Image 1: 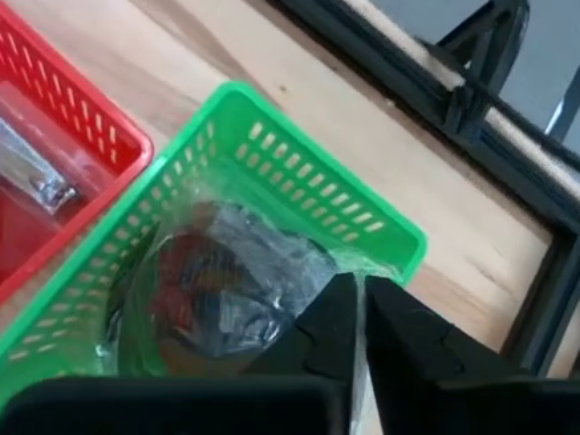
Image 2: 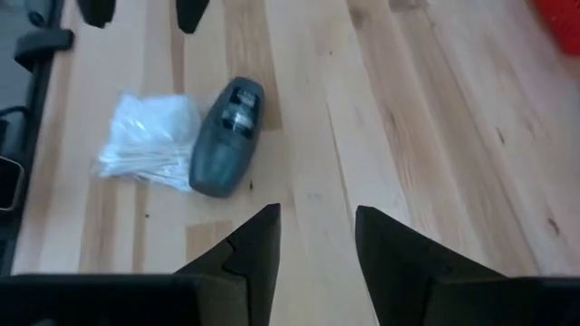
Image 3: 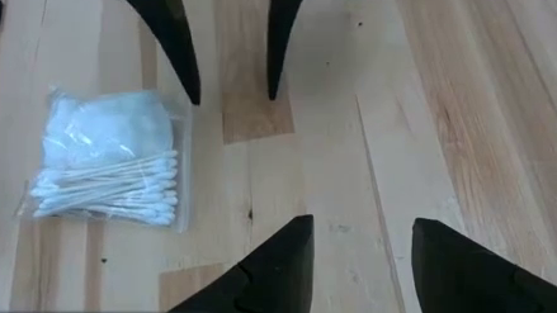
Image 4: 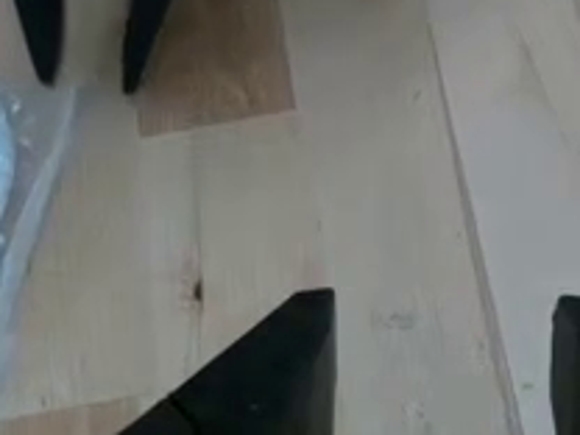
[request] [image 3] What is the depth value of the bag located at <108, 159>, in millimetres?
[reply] 251mm.
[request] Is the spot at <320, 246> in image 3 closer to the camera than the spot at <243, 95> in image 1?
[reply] No.
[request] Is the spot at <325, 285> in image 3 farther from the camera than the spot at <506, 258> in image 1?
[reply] No.
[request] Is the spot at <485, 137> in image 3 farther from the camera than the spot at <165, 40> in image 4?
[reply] No.
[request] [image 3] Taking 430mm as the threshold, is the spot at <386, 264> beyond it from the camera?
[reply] No.
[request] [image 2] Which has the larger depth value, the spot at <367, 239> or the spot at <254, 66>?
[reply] The spot at <254, 66>.
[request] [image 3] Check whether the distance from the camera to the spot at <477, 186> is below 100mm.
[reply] No.
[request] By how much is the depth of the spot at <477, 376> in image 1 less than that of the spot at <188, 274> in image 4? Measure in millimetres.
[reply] 193mm.
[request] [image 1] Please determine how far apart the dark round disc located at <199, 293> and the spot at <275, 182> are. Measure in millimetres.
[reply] 74mm.
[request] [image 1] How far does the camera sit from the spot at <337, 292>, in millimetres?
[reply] 91mm.
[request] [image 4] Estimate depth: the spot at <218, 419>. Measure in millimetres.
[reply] 73mm.
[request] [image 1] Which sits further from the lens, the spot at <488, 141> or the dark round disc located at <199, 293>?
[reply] The spot at <488, 141>.
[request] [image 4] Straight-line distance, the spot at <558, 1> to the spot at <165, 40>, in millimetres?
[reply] 120mm.
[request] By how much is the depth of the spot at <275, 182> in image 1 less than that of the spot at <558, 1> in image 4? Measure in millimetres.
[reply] 45mm.
